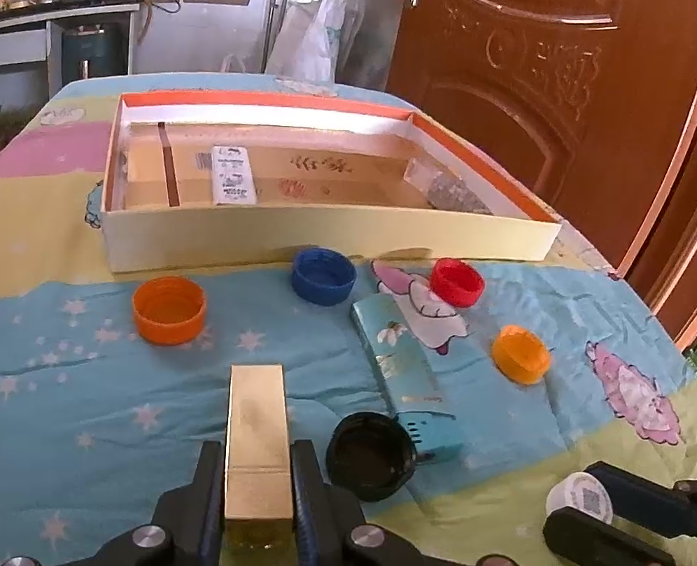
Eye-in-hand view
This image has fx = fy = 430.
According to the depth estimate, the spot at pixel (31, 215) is 19.8 centimeters from the camera.
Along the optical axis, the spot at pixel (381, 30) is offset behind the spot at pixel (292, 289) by 132.6 centimeters.
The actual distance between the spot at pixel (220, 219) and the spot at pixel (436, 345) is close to 11.4 centimeters.
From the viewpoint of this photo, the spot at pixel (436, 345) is 19.6 centimeters away.
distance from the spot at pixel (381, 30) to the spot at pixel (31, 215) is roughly 168.7 centimeters
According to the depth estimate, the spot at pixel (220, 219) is 18.7 centimeters from the camera.
